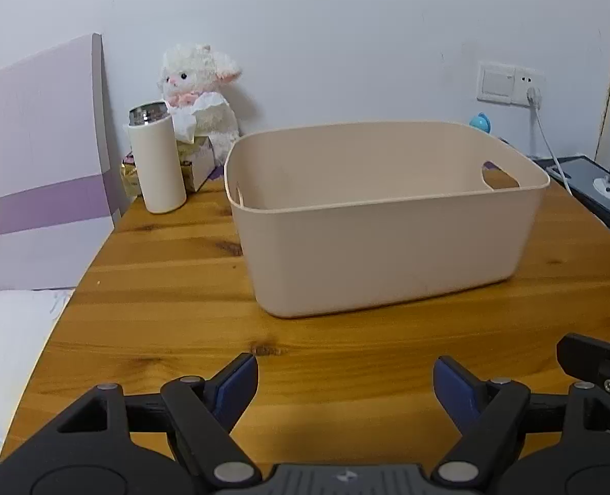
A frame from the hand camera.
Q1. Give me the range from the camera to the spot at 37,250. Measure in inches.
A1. 29.5

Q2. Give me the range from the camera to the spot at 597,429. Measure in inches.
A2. 2.6

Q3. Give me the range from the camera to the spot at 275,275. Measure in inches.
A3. 11.9

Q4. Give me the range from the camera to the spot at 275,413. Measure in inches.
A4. 10.3

